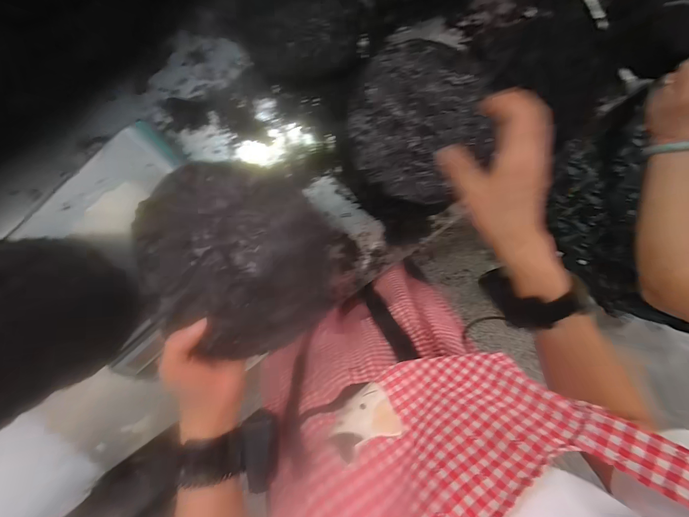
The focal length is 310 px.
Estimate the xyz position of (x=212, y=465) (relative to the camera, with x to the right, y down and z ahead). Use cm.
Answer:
(-12.6, 19.9, 29.9)

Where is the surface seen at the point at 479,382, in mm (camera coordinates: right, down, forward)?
(110, 101, 254)

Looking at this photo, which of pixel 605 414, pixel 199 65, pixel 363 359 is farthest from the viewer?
pixel 199 65

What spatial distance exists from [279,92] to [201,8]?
0.555ft

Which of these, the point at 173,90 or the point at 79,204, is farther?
the point at 173,90

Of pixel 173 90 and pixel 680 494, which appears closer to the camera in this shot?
pixel 680 494

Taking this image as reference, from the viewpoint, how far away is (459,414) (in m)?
0.23

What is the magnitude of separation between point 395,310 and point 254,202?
0.30 m

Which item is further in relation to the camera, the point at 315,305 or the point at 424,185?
the point at 315,305

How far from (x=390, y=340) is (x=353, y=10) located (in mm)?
523

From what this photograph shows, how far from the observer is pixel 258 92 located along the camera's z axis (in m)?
0.54

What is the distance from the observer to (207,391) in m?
0.30

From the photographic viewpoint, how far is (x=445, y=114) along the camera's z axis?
0.40 metres

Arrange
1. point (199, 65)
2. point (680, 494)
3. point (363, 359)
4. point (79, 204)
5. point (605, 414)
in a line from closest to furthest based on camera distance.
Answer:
point (680, 494) → point (605, 414) → point (363, 359) → point (79, 204) → point (199, 65)

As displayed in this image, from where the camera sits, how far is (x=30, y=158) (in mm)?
525

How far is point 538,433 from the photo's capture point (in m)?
0.20

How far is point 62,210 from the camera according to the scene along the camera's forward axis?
45.7 cm

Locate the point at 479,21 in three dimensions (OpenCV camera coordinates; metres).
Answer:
(0.232, -0.406, 0.535)

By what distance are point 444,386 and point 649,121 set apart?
56.1 centimetres

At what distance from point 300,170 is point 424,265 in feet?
2.81

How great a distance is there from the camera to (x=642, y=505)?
0.19 m

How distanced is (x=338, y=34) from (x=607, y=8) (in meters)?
0.45

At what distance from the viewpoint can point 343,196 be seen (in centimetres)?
57.1
